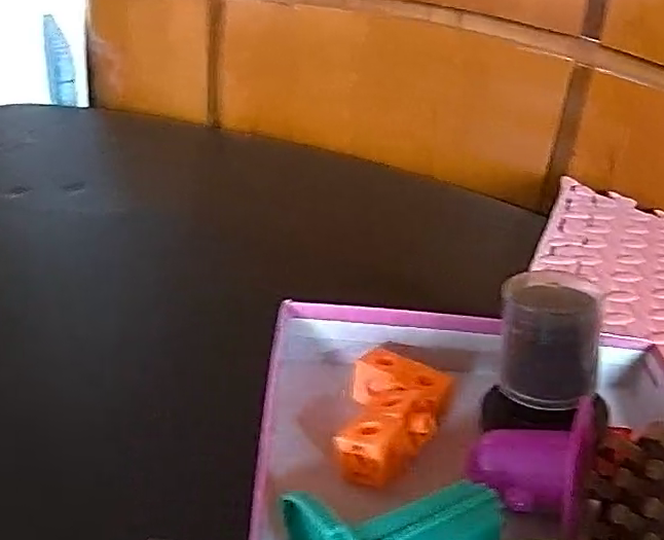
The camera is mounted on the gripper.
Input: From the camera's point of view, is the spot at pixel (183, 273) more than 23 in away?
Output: No.
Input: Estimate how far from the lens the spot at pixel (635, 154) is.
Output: That's 52.0 cm.
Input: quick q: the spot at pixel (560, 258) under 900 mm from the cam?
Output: Yes.
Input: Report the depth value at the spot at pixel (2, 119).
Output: 72.4 cm or so.
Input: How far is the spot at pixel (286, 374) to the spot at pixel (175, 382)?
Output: Straight line: 7.8 cm.
